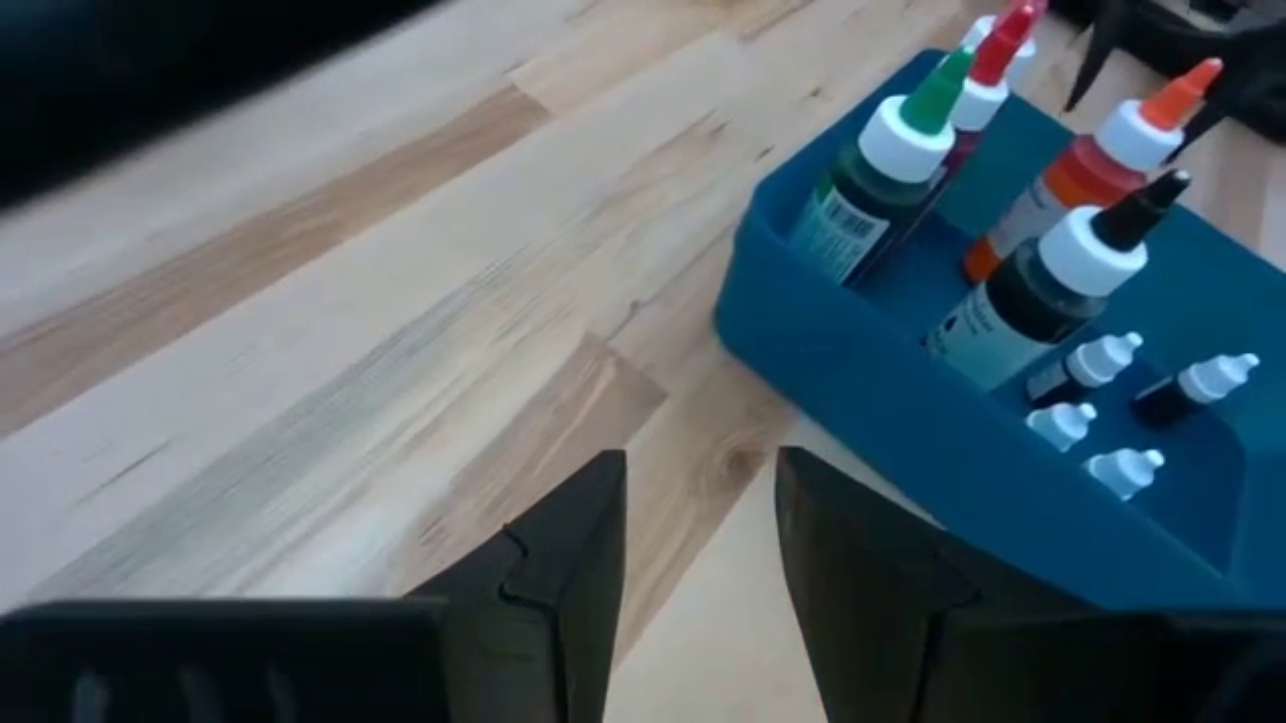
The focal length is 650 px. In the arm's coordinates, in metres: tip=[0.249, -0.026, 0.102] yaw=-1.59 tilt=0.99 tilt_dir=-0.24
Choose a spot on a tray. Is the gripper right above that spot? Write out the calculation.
Tray: at (1176, 549)
Where the gripper would land: (565, 632)
Error right in the picture ~ 0.176 m
Error up in the picture ~ 0.021 m
Picture right, in the arm's axes = (cos(yaw), sin(yaw)) = (cos(-1.59), sin(-1.59)) = (-0.019, -1.000)
Picture up, in the arm's axes = (-sin(yaw), cos(yaw)) = (1.000, -0.019)
Move = error right * picture right + error up * picture up = 0.176 * (-0.019, -1.000) + 0.021 * (1.000, -0.019) = (0.018, -0.176) m
New position = tip + move = (0.249, -0.026) + (0.018, -0.176) = (0.267, -0.202) m
Distance to move = sqrt(0.018**2 + (-0.176)**2) = 0.177 m
Lined up (within 0.02 m)? 0.177 >= 0.02, so no
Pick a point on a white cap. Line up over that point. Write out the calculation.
White cap: at (905, 151)
Where the gripper would land: (565, 632)
Error right in the picture ~ 0.082 m
Error up in the picture ~ 0.135 m
Picture right, in the arm's axes = (cos(yaw), sin(yaw)) = (cos(-1.59), sin(-1.59)) = (-0.019, -1.000)
Picture up, in the arm's axes = (-sin(yaw), cos(yaw)) = (1.000, -0.019)
Move = error right * picture right + error up * picture up = 0.082 * (-0.019, -1.000) + 0.135 * (1.000, -0.019) = (0.133, -0.085) m
New position = tip + move = (0.249, -0.026) + (0.133, -0.085) = (0.382, -0.111) m
Distance to move = sqrt(0.133**2 + (-0.085)**2) = 0.158 m
Lined up before the move (within 0.02 m)? 0.158 >= 0.02, so no
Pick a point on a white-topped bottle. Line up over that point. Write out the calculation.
White-topped bottle: at (1065, 382)
Where the gripper would land: (565, 632)
Error right in the picture ~ 0.206 m
Error up in the picture ~ 0.109 m
Picture right, in the arm's axes = (cos(yaw), sin(yaw)) = (cos(-1.59), sin(-1.59)) = (-0.019, -1.000)
Picture up, in the arm's axes = (-sin(yaw), cos(yaw)) = (1.000, -0.019)
Move = error right * picture right + error up * picture up = 0.206 * (-0.019, -1.000) + 0.109 * (1.000, -0.019) = (0.105, -0.208) m
New position = tip + move = (0.249, -0.026) + (0.105, -0.208) = (0.354, -0.234) m
Distance to move = sqrt(0.105**2 + (-0.208)**2) = 0.233 m
Lined up before the move (within 0.02 m)? 0.233 >= 0.02, so no
